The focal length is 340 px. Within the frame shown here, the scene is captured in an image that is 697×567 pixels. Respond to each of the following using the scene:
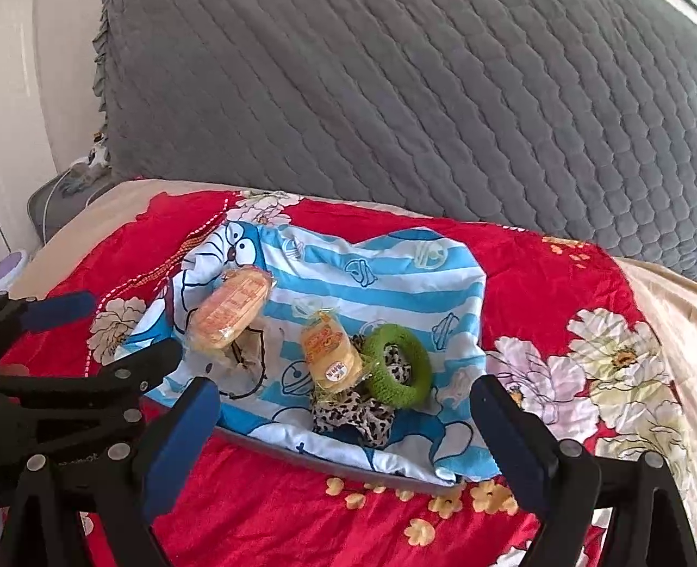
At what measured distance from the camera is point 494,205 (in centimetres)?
52.5

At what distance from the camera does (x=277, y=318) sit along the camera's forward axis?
34.0cm

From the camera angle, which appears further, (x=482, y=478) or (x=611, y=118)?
(x=611, y=118)

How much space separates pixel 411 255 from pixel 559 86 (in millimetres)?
403

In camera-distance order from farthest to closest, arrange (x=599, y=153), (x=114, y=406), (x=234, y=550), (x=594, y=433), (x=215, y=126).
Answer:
1. (x=215, y=126)
2. (x=599, y=153)
3. (x=594, y=433)
4. (x=234, y=550)
5. (x=114, y=406)

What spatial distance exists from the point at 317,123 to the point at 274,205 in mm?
165

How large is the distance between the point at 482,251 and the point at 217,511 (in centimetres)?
41.4

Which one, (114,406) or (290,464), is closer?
(114,406)

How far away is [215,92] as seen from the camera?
0.520m

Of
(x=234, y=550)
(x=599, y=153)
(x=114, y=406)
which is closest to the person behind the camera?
(x=114, y=406)

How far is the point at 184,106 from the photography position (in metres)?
0.541

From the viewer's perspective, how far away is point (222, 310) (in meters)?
0.264

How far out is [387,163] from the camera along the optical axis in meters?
0.533

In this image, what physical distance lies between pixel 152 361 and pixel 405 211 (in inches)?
19.15

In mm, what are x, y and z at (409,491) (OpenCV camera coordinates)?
(46, 156, 214)

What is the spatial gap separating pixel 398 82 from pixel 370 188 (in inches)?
7.56

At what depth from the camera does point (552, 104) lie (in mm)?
412

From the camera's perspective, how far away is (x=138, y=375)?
0.395 ft

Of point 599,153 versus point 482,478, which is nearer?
point 482,478

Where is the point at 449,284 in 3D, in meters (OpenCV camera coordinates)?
(0.102, 0.001, 0.326)

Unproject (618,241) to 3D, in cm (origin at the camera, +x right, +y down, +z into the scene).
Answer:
(52.2, -8.2, 48.7)

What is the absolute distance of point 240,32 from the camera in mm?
452

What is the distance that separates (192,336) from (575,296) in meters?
0.419
